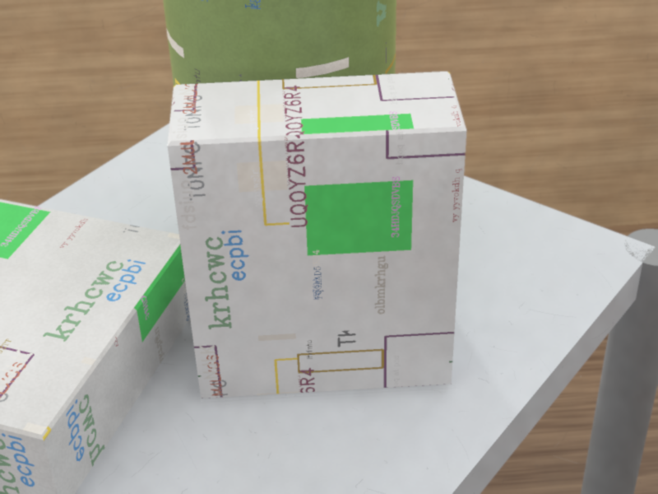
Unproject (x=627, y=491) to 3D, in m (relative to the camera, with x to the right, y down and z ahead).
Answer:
(0.113, 0.092, 0.420)

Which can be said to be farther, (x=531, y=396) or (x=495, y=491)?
(x=495, y=491)

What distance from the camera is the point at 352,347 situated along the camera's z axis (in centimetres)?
30.1

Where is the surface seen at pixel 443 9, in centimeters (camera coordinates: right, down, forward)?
(8.5, -17.6, 82.7)

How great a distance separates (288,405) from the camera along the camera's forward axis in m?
0.31

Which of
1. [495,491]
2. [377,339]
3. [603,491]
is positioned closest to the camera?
[377,339]

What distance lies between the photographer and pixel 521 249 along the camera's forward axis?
1.183 ft

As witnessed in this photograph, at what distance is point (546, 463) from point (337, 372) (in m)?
0.35

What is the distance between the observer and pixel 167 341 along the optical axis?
32.3cm

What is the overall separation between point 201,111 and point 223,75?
0.03 m

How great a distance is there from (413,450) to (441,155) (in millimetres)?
81

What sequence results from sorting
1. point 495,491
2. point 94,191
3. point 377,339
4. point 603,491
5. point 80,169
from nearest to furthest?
point 377,339 → point 94,191 → point 603,491 → point 495,491 → point 80,169

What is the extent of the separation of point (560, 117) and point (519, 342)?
59.5 centimetres

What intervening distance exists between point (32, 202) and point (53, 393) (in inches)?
25.93

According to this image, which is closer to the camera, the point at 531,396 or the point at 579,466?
the point at 531,396

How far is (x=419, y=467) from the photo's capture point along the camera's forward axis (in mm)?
289

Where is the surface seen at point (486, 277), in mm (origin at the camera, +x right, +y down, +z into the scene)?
(49, 10, 349)

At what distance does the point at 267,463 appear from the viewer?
291mm

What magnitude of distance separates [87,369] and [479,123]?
64.8cm

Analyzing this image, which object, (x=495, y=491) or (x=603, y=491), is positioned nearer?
(x=603, y=491)

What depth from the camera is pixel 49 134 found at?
868mm

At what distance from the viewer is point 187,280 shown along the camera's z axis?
28.4cm

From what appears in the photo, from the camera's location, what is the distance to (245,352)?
0.984 feet
